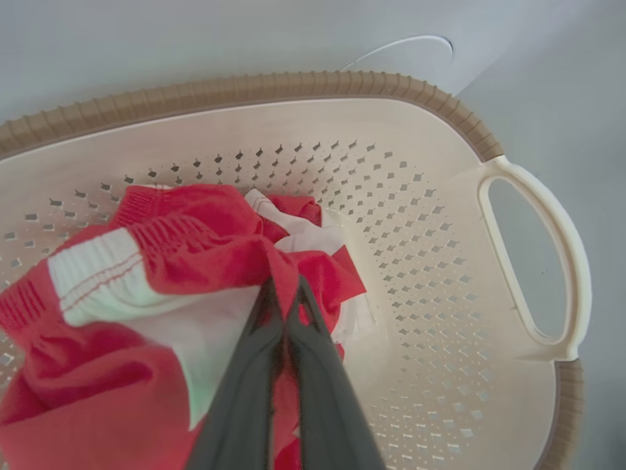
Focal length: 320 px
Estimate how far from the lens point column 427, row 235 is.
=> It's 0.233m away.
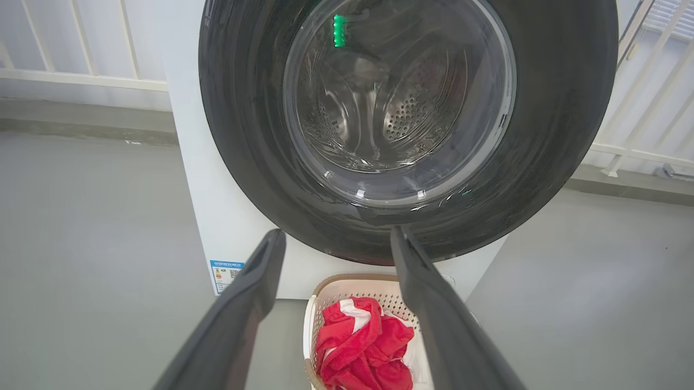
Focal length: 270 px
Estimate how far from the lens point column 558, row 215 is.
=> It's 1.139m away.
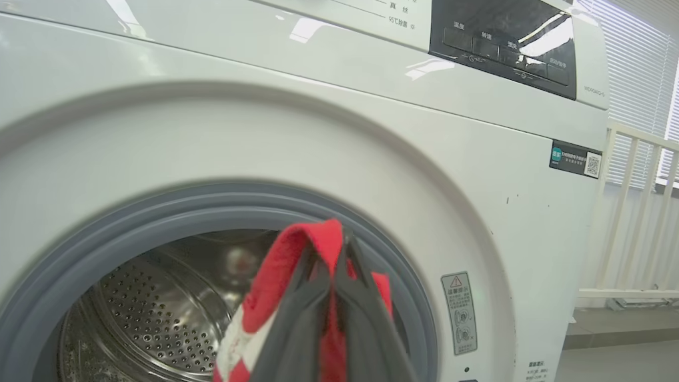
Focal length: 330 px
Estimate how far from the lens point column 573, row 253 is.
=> It's 0.308m away.
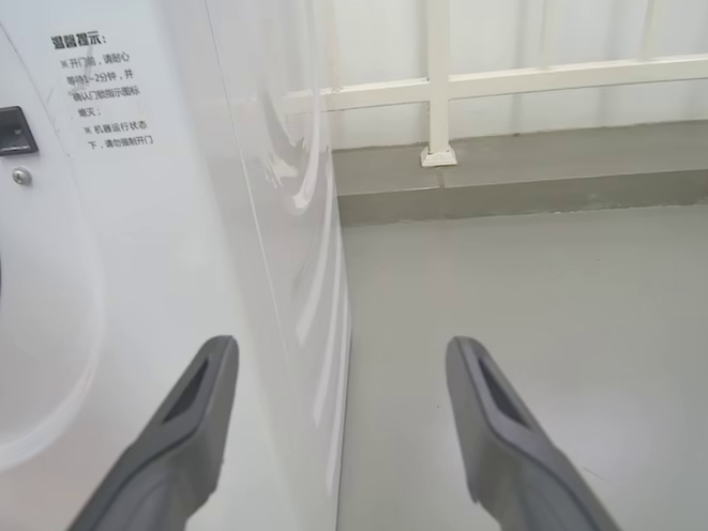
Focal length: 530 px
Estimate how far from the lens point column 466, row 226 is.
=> It's 1.070m away.
